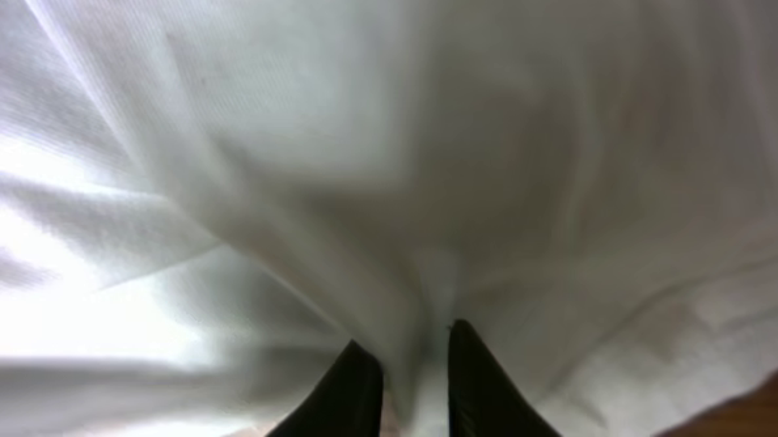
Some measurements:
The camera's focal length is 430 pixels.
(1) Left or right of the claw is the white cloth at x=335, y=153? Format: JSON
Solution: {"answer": "left"}
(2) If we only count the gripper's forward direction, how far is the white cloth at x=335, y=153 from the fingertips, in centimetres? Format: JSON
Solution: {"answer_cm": 1.8}
